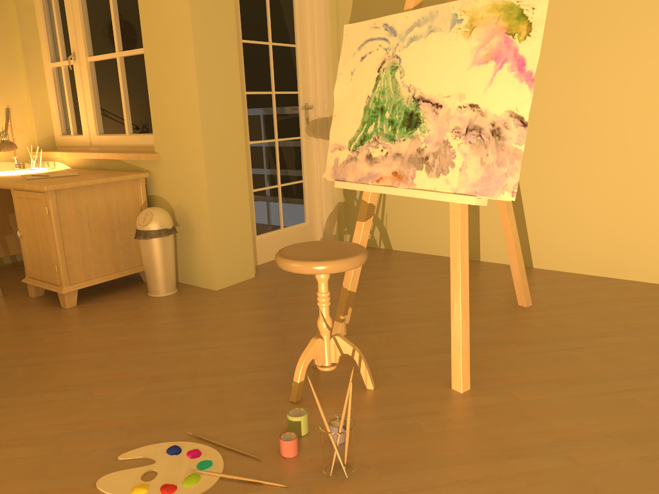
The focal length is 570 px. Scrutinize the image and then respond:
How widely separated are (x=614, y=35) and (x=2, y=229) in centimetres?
428

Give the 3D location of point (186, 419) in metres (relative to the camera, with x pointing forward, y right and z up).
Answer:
(2.05, -0.52, -0.62)

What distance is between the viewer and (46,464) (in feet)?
5.97

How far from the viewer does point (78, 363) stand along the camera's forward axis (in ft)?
8.43

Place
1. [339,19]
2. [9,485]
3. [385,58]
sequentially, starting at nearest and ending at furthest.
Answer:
[9,485], [385,58], [339,19]

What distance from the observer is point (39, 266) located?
3.41 meters

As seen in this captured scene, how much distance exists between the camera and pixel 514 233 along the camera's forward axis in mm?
2844

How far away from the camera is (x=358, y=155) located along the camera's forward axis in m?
2.53

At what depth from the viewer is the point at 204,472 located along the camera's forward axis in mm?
1723

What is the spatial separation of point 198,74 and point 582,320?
8.01 ft

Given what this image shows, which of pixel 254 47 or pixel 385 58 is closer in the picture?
pixel 385 58

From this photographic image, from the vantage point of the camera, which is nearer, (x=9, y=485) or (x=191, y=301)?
(x=9, y=485)

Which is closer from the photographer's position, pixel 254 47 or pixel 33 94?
pixel 254 47

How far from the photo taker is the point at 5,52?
4273mm

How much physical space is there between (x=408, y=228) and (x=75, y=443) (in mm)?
2833

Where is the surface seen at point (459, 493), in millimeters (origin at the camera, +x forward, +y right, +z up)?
(1599, 365, -691)

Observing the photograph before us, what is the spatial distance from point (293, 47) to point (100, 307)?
7.42 ft

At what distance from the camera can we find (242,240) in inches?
144

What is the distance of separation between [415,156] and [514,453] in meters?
1.14

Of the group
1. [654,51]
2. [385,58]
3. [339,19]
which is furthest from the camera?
[339,19]

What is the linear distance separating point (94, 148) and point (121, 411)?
273cm

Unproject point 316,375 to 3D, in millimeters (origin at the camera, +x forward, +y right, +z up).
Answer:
(2351, -54, -529)

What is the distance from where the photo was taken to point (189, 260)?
11.9ft
